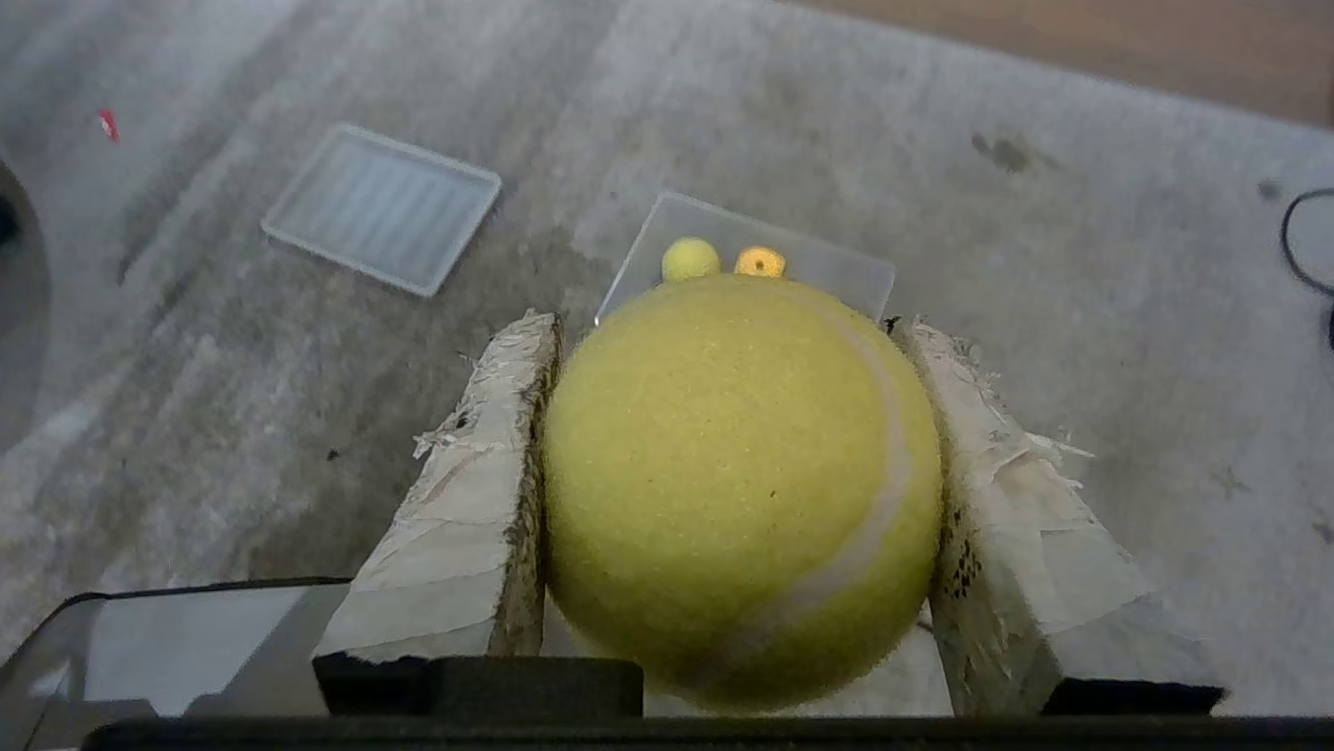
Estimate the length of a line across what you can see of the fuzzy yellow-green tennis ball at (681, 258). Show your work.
Physical span ≈ 6.0 cm
Edges: (661, 263), (716, 252)
Span in the image = √((716 − 661)² + (263 − 252)²) = 56 px
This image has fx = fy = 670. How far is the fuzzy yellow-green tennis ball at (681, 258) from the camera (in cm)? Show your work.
Depth = focal length × physical span / span in the image = 670 × 6.0 / 56 = 71.8 cm
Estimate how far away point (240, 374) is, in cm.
78.9
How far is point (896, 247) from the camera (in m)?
0.77
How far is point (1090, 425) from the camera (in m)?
0.68
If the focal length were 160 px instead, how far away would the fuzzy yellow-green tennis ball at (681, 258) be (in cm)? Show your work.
Depth = focal length × physical span / span in the image = 160 × 6.0 / 56 = 17.1 cm
